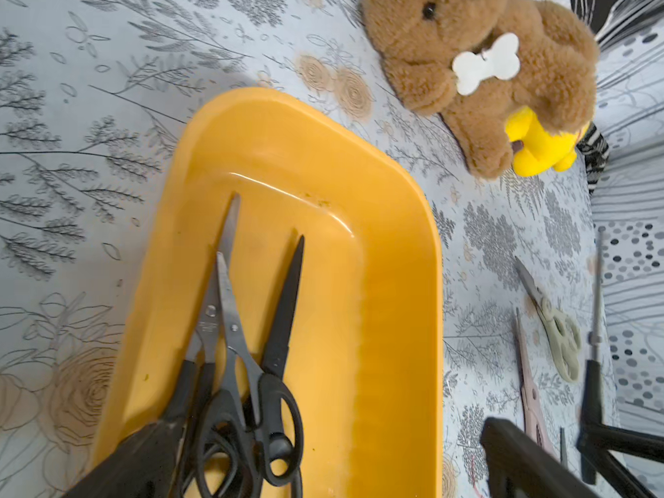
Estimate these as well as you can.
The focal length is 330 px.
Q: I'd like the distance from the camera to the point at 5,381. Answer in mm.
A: Somewhere near 130 millimeters.
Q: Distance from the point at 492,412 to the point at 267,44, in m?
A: Just about 0.376 meters.
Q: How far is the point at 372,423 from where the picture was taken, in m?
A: I'd say 0.215 meters.
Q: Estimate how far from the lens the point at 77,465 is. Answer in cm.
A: Approximately 13.9 centimeters.
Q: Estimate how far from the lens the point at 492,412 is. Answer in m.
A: Around 0.346 meters.
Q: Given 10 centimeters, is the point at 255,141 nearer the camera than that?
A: No.
